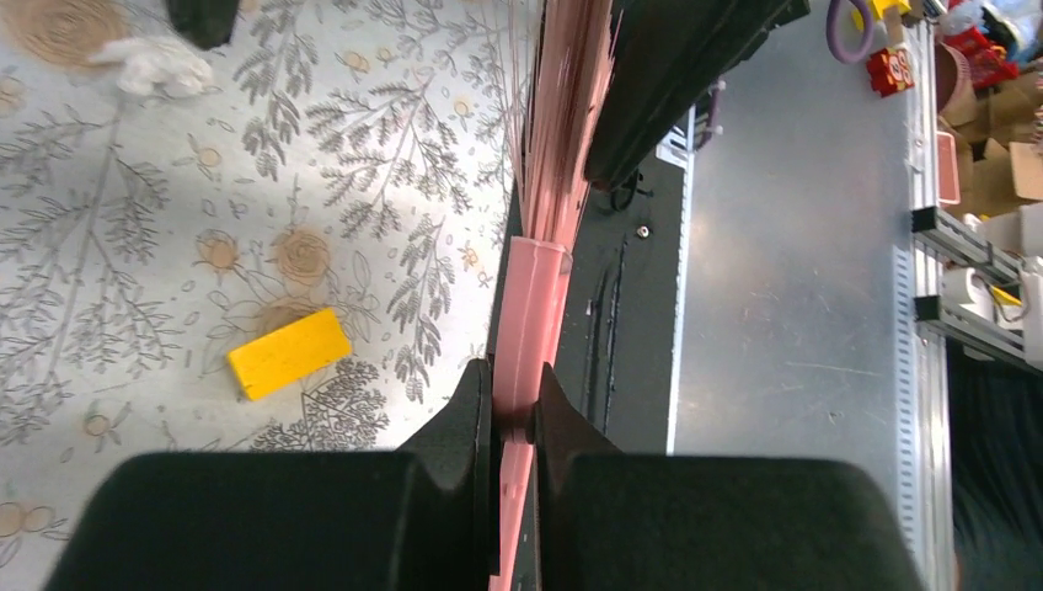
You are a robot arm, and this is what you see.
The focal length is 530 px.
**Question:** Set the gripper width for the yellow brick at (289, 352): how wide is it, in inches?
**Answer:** About 1.0in

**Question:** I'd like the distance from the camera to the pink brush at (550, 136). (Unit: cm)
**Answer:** About 10.9cm

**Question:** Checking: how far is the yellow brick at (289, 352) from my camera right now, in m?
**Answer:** About 0.246m

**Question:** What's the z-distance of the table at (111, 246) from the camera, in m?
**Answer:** About 0.236m

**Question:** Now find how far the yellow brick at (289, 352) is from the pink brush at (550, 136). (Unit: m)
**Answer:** About 0.187m

